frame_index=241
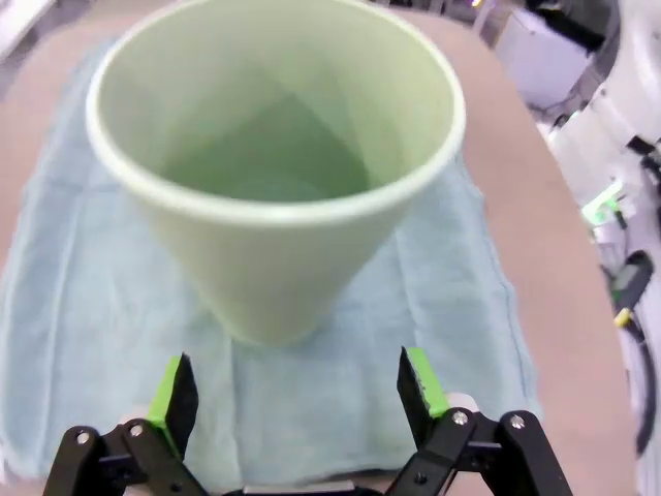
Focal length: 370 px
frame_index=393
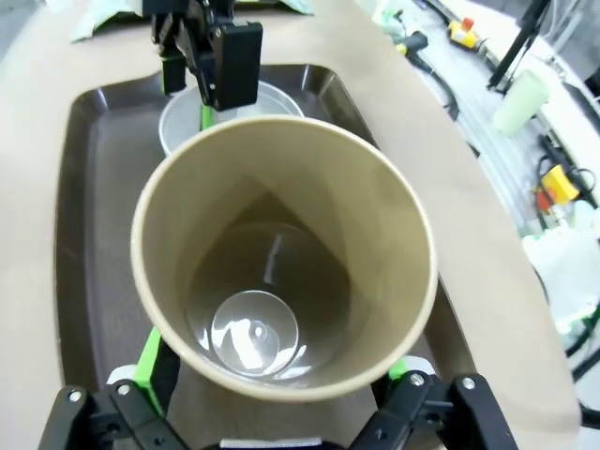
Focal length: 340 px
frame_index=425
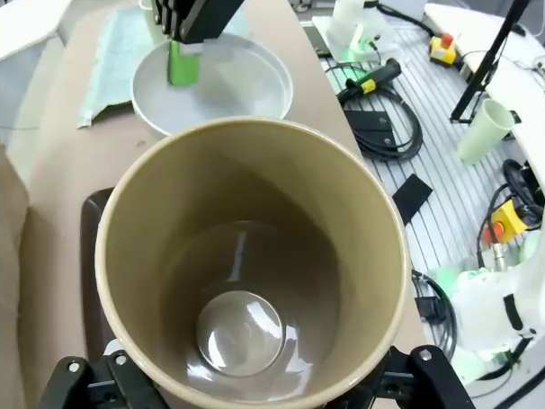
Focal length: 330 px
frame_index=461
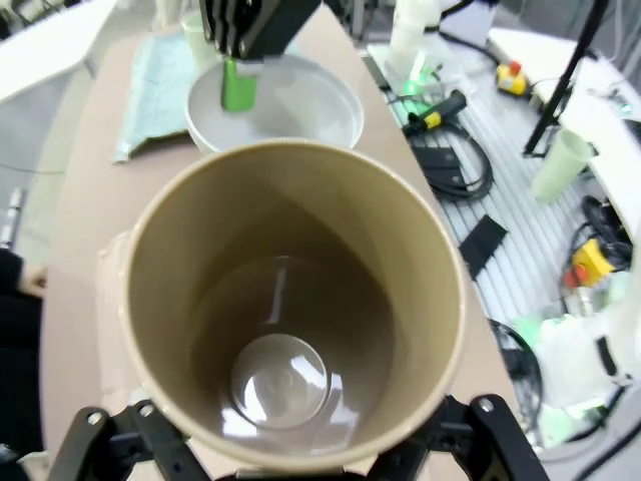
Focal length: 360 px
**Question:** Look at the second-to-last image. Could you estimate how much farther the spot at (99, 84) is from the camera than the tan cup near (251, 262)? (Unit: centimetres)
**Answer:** 39.5

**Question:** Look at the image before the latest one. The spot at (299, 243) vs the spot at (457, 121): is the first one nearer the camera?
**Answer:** Yes.

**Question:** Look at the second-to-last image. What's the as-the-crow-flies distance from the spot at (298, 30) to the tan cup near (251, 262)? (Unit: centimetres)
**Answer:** 67.3

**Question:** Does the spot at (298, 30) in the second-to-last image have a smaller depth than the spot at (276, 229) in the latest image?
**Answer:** No.

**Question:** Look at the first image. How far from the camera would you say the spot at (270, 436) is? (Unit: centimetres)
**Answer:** 17.9

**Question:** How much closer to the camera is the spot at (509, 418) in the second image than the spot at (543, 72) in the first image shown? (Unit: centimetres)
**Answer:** 133.6

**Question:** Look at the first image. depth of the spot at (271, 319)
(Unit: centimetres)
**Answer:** 13.9

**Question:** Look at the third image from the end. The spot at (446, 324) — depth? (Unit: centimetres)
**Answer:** 24.4

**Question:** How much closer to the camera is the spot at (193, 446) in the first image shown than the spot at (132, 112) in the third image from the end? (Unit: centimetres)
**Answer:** 14.2

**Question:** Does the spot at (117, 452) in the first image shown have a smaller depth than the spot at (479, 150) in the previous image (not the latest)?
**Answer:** Yes.

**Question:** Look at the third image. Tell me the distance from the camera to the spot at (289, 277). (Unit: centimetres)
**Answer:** 15.6

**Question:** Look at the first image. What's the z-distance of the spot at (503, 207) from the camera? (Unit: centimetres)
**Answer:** 28.5

